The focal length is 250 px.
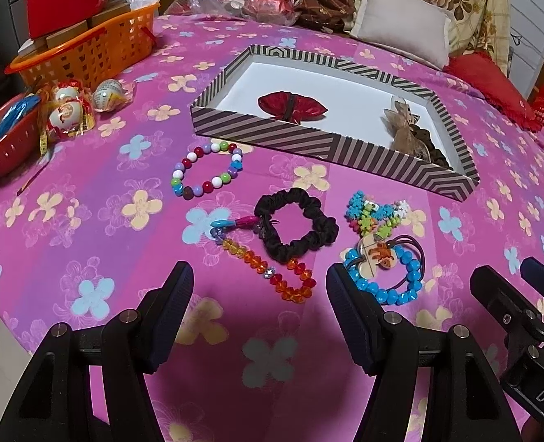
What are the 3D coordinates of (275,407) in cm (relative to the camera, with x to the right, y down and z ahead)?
(0.4, 11.8, 12.9)

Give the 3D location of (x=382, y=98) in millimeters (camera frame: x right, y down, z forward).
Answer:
(184, -197, 351)

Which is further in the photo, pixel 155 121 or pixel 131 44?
pixel 131 44

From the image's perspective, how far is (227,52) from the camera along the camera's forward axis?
422mm

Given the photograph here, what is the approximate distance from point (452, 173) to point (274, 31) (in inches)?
23.44

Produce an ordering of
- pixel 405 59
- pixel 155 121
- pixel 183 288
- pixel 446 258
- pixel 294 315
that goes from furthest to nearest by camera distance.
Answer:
1. pixel 405 59
2. pixel 155 121
3. pixel 446 258
4. pixel 294 315
5. pixel 183 288

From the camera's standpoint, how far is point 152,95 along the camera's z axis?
0.306 metres

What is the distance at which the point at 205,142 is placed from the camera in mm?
256

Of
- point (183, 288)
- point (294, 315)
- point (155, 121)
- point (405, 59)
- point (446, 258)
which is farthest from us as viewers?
point (405, 59)

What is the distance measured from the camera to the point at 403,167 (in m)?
0.227

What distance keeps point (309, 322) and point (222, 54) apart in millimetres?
483

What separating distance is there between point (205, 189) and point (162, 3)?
4.601 feet

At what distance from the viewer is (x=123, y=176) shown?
22.1 centimetres

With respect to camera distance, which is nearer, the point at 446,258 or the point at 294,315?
the point at 294,315

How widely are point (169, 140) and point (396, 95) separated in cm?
37.1

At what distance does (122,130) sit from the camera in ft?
0.858

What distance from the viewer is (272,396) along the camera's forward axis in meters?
0.133

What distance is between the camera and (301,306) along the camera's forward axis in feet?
0.557

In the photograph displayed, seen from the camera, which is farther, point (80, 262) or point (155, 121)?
point (155, 121)

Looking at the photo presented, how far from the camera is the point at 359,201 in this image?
0.702ft

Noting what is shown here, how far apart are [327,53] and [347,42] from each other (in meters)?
0.171

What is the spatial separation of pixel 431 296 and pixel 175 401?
0.208 metres

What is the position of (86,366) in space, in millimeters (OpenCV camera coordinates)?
(-63, 52, 59)
